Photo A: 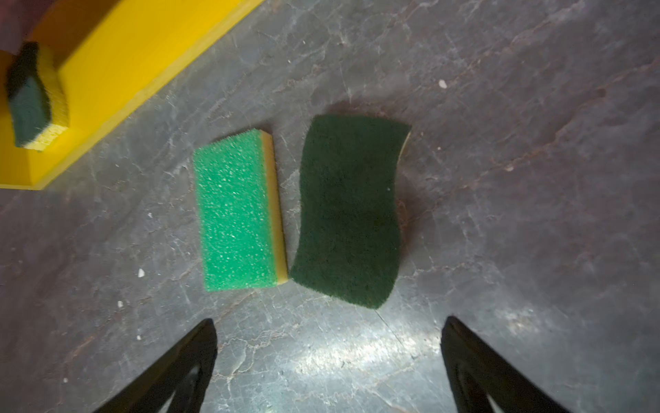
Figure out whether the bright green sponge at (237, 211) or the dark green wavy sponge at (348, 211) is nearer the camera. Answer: dark green wavy sponge
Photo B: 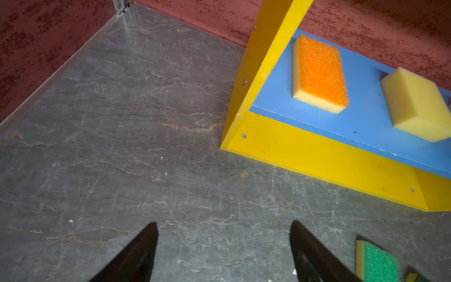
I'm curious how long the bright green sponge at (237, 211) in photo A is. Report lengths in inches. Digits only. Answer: 4.4
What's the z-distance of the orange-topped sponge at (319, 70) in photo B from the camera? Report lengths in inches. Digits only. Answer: 8.7
